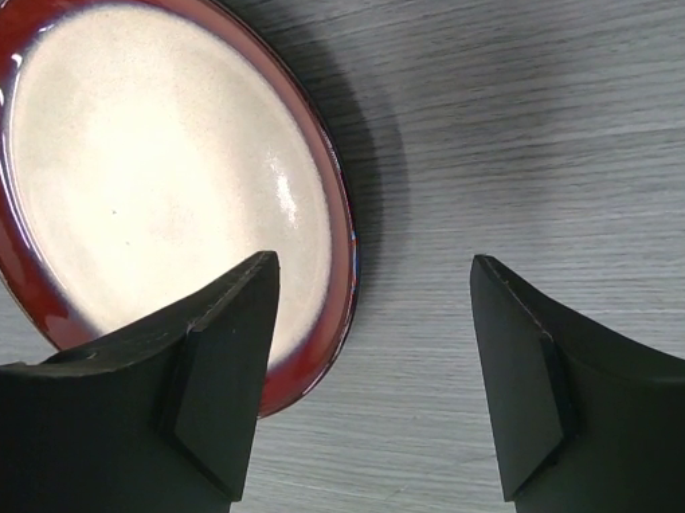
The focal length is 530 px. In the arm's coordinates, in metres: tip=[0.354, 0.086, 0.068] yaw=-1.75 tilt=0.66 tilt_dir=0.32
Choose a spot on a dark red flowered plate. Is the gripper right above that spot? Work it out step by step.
Dark red flowered plate: at (143, 148)
Where the gripper would land: (423, 210)
Gap right in the image ≈ -0.119 m
Gap up in the image ≈ 0.016 m
Image right, in the arm's axes = (cos(yaw), sin(yaw)) = (cos(-1.75), sin(-1.75)) = (-0.178, -0.984)
Image up, in the arm's axes = (-sin(yaw), cos(yaw)) = (0.984, -0.178)
Move = gap right × image right + gap up × image up = -0.119 × (-0.178, -0.984) + 0.016 × (0.984, -0.178) = (0.037, 0.114) m
Goal = tip + move = (0.354, 0.086) + (0.037, 0.114) = (0.391, 0.200) m
Length of the move = √(0.037² + 0.114²) = 0.120 m
Lined up (within 0.02 m)? 0.120 ≥ 0.02, so no
